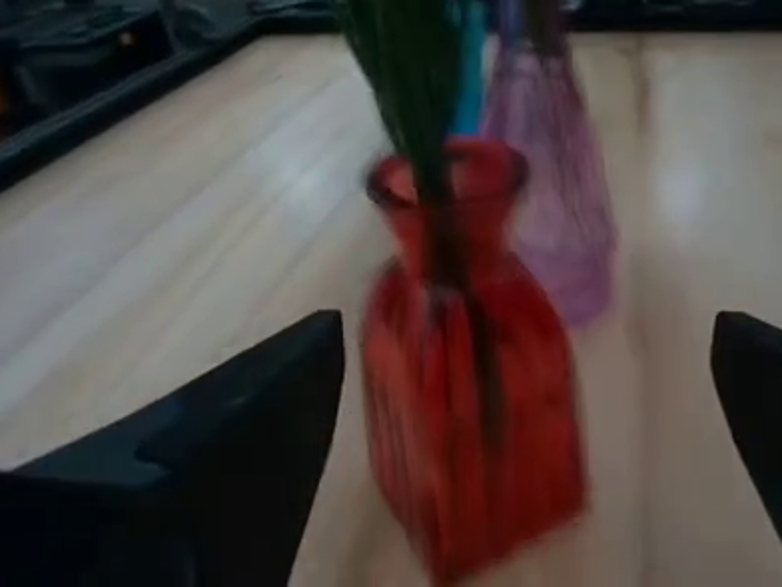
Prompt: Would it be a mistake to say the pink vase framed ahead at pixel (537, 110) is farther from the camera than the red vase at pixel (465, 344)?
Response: no

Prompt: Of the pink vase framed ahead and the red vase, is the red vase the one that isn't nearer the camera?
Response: no

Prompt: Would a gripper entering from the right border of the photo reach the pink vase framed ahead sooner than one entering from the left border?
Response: yes

